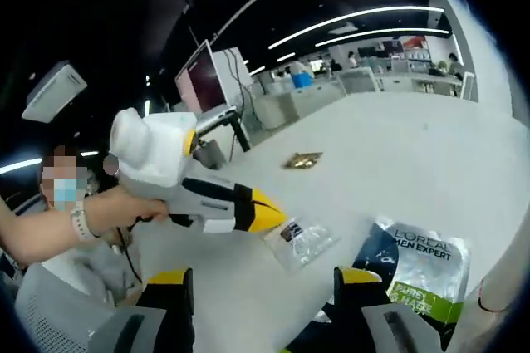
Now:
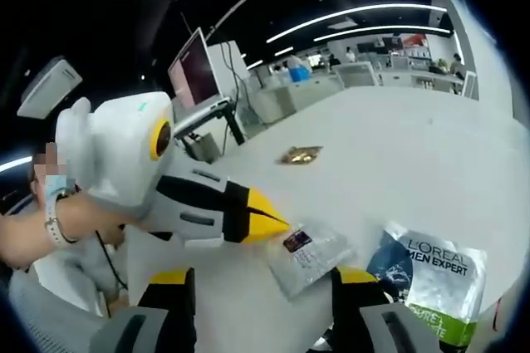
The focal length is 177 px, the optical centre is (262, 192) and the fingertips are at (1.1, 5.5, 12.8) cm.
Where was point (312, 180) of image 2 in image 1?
[312, 182]
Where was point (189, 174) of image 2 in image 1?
[205, 177]
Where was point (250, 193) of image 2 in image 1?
[253, 192]
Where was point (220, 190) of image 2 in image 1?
[230, 188]
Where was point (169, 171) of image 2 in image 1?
[189, 175]
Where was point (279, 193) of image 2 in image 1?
[282, 194]
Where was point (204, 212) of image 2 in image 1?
[219, 201]
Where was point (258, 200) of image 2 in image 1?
[261, 197]
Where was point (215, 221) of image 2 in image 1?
[228, 208]
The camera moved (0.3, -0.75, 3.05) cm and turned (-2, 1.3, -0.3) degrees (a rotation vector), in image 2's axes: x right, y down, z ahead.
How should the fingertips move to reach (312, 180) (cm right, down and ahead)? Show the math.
In image 1: (312, 182)
Lens distortion: small
With the camera's turn undone = (312, 182) rotated by (2, -1.3, 0.3) degrees = (308, 176)
Shift in x = 308 − 312 = -4 px, too small to triangulate
Estimated depth ≈ 22.5 cm
Right of the camera ≈ 6.6 cm
Down from the camera ≈ -1.6 cm
From the fingertips = (right, down, depth) − fingertips = (6.6, -1.6, 22.5) − (1.1, 5.5, 12.8) = (5.5, -7.1, 9.7) cm
Between the fingers? no
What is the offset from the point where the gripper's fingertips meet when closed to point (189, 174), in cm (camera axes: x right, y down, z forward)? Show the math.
In image 1: (205, 177)
Lens distortion: too large to triangulate
Estimated depth ≈ 14.4 cm
Right of the camera ≈ -6.3 cm
Down from the camera ≈ -1.6 cm
From the fingertips = (right, down, depth) − fingertips = (-6.3, -1.6, 14.4) − (1.1, 5.5, 12.8) = (-7.4, -7.1, 1.6) cm
Between the fingers? no
